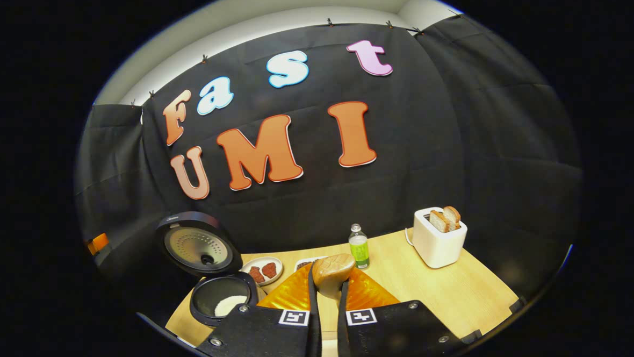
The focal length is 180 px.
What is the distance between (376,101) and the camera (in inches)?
25.53

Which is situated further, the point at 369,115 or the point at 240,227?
the point at 240,227

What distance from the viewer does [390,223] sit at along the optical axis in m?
0.753

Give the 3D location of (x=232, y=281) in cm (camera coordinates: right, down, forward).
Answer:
(-25.7, 34.3, 38.1)

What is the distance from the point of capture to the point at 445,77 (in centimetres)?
56.6

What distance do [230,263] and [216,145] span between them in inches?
24.27

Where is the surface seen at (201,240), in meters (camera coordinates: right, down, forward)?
(-0.309, 0.180, 0.354)

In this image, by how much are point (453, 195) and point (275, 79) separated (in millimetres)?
1096

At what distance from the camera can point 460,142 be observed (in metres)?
0.640

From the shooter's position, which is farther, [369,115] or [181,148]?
[181,148]

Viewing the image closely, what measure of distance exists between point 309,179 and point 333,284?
2.118 feet

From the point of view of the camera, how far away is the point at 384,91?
0.635 metres

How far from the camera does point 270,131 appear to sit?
2.296 feet

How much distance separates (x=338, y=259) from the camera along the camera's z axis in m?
0.111

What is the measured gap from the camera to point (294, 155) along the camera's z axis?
2.364 ft

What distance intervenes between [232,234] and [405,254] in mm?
875

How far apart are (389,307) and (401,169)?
2.406 feet

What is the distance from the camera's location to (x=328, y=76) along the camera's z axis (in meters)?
0.639

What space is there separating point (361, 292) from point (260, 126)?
0.759 m

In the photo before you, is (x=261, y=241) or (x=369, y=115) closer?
(x=369, y=115)

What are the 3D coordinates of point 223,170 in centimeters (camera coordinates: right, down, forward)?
(-45.7, -5.1, 75.8)
